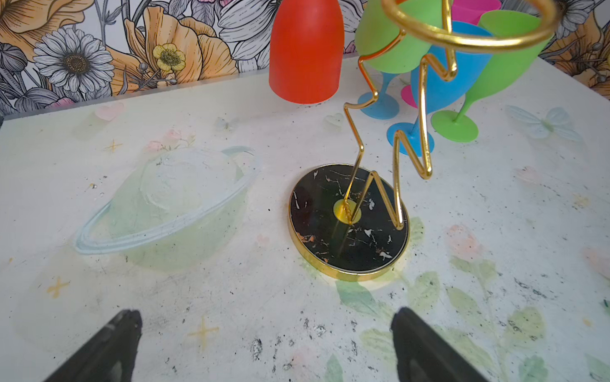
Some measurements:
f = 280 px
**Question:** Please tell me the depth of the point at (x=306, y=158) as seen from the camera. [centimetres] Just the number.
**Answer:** 45.5

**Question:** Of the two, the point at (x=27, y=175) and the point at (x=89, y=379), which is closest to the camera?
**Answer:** point at (x=89, y=379)

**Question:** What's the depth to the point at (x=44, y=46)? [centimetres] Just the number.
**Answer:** 41.6

